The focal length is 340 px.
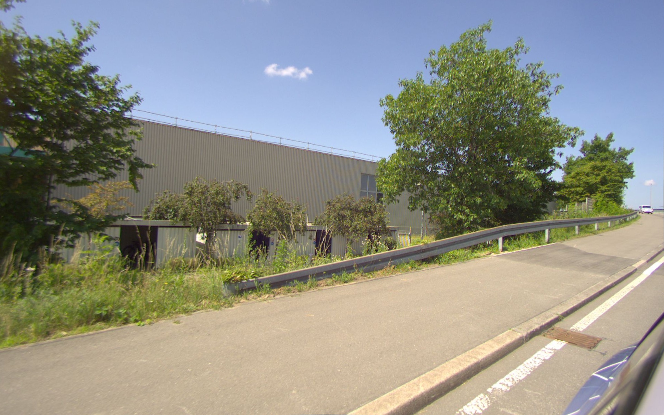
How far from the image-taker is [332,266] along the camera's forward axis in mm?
21363

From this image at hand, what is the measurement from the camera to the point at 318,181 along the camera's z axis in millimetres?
34596

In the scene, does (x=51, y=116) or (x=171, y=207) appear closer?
(x=51, y=116)

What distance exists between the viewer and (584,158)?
1818 inches

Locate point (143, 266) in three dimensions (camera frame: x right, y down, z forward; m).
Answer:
(-9.44, 3.11, 17.59)

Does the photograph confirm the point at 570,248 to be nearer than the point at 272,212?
Yes

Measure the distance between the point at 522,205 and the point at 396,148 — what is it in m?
7.63

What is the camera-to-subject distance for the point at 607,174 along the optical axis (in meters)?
38.0

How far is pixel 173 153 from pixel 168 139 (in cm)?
100

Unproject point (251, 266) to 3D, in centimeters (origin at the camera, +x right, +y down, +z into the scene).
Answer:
(-444, 353, 2009)

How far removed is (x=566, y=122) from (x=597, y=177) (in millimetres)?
28641

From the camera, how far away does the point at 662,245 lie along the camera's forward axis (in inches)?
462

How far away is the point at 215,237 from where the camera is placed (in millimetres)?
18797

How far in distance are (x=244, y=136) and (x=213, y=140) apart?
2.74 metres

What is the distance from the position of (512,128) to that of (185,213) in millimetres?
16030

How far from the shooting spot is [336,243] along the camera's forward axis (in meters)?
23.8

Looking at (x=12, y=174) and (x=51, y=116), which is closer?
(x=12, y=174)

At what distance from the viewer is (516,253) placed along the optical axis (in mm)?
8926

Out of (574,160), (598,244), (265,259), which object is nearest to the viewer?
(598,244)

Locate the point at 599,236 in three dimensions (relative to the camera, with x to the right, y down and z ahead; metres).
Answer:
(11.07, 1.27, 13.99)

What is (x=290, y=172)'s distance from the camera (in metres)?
32.5

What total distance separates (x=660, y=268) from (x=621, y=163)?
46343 mm

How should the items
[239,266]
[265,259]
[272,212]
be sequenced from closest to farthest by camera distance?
[272,212] < [239,266] < [265,259]
